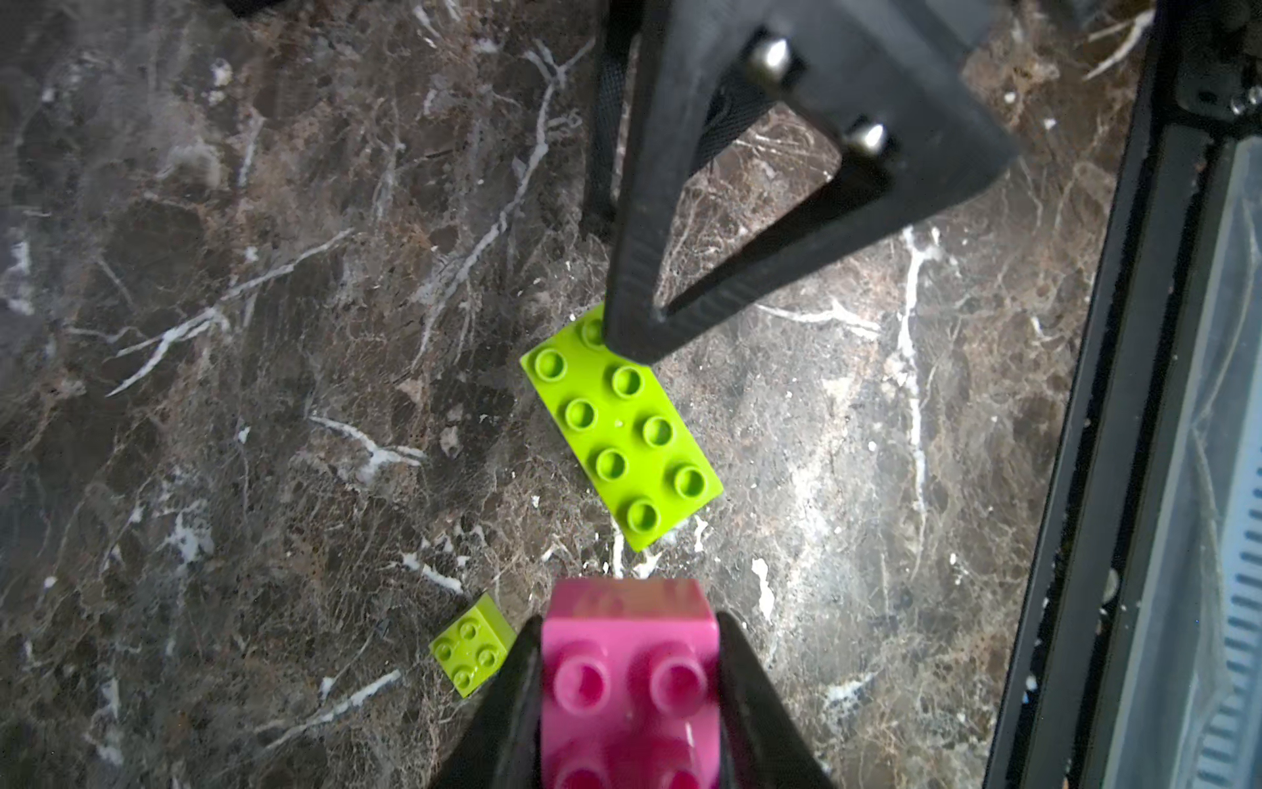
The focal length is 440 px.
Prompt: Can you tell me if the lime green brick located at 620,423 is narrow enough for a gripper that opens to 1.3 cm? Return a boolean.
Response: False

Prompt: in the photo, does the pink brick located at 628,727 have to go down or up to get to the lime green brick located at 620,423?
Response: Up

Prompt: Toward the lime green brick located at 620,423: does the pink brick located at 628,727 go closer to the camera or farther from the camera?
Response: Farther

